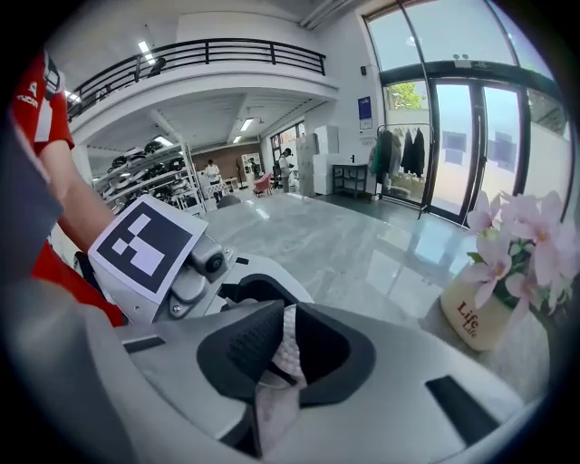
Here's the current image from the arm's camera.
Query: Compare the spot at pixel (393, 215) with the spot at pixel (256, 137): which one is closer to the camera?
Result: the spot at pixel (393, 215)
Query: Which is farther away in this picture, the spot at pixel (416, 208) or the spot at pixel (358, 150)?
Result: the spot at pixel (358, 150)
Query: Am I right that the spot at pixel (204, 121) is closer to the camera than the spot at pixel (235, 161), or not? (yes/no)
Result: yes
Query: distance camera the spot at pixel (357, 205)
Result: about 7.2 ft
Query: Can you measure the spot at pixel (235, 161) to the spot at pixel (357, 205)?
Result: about 14.4 ft
